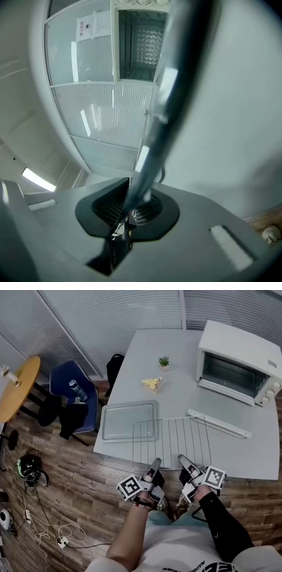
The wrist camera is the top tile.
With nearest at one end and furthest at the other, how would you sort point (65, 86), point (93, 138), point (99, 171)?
point (65, 86) → point (93, 138) → point (99, 171)

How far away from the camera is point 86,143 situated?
5.307ft

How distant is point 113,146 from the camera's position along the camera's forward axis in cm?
156.4

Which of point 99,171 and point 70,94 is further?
point 99,171

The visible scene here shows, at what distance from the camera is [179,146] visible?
0.193 m

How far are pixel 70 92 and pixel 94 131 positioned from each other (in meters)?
0.755

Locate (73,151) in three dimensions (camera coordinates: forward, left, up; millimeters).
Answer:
(1955, 1967, -313)

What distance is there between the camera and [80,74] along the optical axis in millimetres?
679

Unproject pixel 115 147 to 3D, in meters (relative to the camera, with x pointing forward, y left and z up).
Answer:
(1.570, 0.487, -0.126)

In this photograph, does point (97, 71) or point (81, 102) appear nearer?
point (97, 71)

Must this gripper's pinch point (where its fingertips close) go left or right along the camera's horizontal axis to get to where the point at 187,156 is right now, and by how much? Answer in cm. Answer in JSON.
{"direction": "right", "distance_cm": 11.5}

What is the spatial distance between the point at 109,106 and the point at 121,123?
300 mm

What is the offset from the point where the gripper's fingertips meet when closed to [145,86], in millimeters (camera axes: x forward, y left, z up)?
(254, -45, 315)

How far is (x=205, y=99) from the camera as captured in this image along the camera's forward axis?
4.64 inches

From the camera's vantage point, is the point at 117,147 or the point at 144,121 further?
the point at 117,147

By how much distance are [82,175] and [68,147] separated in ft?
5.311

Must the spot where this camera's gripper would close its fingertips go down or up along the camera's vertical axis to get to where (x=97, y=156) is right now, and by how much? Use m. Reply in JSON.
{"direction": "down", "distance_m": 0.362}

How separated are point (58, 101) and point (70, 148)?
1484mm

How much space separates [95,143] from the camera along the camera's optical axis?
1.550 m

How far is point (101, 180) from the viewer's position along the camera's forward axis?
302.0 cm

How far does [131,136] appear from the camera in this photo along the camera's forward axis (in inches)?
52.19

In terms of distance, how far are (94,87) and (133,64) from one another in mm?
651

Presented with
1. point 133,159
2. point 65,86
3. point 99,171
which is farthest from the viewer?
point 99,171

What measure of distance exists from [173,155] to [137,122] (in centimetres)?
97.1

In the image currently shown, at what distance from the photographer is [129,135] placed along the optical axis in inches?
52.21

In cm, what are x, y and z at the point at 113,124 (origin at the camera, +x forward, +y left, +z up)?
(119.6, 41.8, 24.7)

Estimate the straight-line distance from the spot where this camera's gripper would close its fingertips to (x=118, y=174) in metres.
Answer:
2.768
